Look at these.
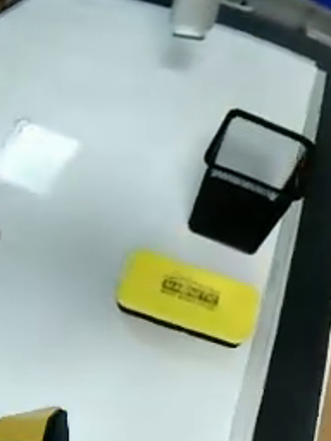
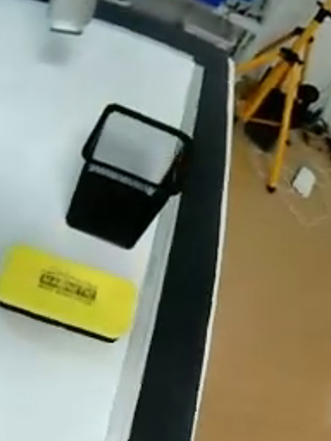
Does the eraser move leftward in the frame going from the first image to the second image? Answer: yes
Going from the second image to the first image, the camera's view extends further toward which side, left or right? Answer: left
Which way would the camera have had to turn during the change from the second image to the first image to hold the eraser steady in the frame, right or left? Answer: right
